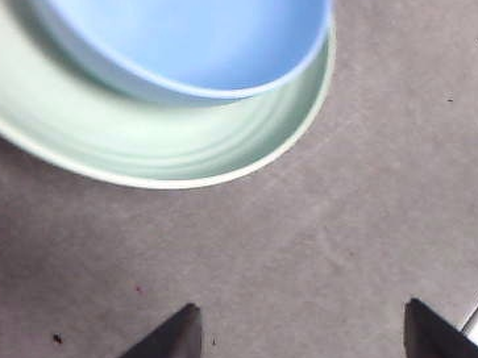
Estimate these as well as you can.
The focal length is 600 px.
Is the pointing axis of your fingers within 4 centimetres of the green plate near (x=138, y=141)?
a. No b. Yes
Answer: a
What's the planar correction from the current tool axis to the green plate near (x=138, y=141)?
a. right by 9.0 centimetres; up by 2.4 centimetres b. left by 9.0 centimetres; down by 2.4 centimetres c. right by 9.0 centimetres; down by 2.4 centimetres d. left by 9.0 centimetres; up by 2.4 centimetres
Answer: b
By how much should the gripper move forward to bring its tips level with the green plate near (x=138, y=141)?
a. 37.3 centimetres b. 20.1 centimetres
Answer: b
